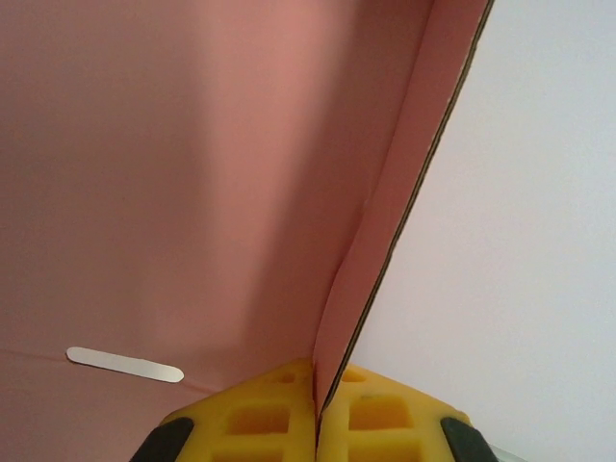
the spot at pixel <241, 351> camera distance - 105 millimetres
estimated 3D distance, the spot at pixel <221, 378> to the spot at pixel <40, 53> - 93 millimetres
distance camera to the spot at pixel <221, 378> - 107 millimetres
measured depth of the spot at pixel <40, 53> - 85 millimetres
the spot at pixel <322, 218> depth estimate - 95 millimetres
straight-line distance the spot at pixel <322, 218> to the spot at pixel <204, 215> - 30 millimetres
